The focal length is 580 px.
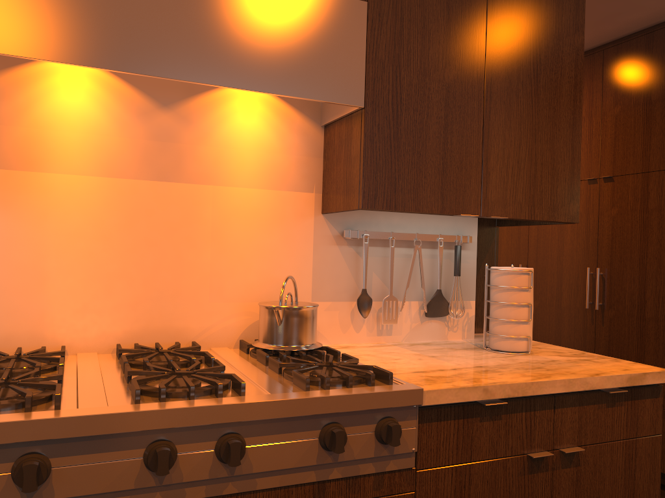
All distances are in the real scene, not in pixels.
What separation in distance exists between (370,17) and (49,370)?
133 centimetres

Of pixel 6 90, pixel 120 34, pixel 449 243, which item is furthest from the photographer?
pixel 449 243

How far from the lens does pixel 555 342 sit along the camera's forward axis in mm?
3824

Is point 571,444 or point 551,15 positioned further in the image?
point 551,15

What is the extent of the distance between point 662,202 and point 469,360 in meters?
2.03

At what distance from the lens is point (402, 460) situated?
1.39 m

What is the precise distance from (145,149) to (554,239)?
9.68 ft

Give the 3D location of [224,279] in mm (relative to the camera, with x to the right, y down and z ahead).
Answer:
(-350, 100, 1866)

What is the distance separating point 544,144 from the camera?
2017mm

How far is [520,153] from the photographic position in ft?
6.48

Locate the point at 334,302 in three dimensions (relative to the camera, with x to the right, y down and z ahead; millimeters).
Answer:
(8, 189, 2026)

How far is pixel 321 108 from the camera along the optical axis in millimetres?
2000

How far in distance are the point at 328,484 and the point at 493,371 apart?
60 cm

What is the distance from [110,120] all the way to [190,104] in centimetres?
25

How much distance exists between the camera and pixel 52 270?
1662mm

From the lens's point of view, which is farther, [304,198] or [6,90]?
[304,198]

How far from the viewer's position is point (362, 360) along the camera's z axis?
1.74m

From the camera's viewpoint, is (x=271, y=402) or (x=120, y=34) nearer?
(x=271, y=402)

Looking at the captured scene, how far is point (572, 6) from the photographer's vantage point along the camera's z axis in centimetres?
206

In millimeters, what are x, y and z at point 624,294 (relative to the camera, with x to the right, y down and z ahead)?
(1702, 267, 3357)

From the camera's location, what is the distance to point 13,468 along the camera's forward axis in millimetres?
1038

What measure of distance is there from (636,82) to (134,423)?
11.0 ft

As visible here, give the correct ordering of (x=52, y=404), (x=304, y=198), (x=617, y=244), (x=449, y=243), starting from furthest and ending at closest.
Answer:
(x=617, y=244)
(x=449, y=243)
(x=304, y=198)
(x=52, y=404)
